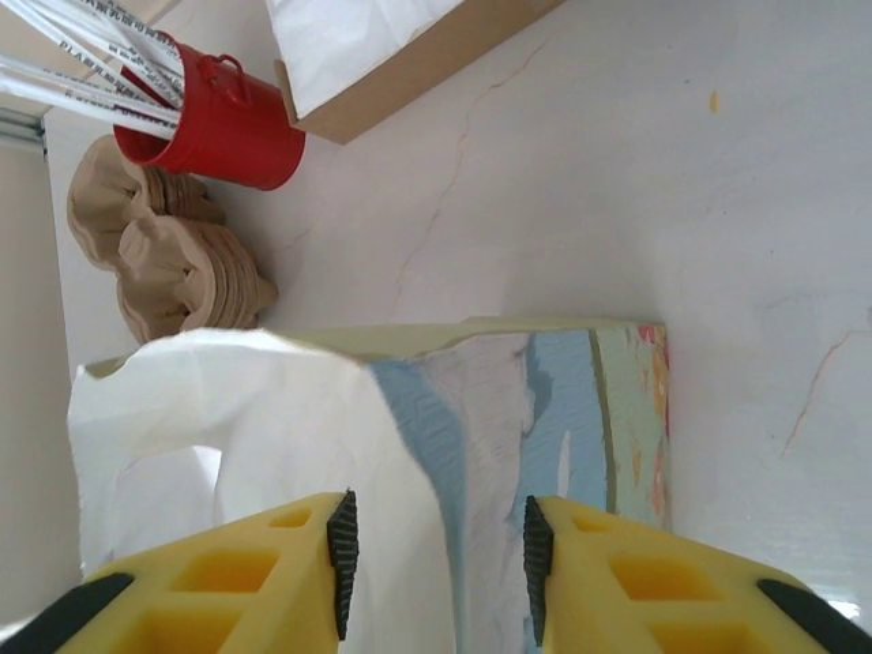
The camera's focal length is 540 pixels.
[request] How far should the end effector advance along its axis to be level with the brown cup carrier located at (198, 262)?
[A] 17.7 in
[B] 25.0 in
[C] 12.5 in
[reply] [C]
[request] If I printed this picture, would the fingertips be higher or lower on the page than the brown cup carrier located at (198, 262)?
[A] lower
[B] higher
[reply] [A]
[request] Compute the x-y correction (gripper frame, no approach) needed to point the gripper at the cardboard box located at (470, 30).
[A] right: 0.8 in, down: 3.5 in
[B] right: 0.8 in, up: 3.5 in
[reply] [B]
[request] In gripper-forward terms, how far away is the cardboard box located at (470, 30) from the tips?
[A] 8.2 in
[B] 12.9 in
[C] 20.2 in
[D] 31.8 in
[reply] [B]
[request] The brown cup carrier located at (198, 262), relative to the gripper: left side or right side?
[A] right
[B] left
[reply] [B]
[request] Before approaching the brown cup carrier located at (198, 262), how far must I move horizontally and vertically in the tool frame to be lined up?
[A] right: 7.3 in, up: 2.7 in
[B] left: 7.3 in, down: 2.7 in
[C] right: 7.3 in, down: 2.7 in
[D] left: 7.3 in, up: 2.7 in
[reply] [B]
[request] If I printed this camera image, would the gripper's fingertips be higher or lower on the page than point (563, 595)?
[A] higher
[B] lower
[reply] [A]
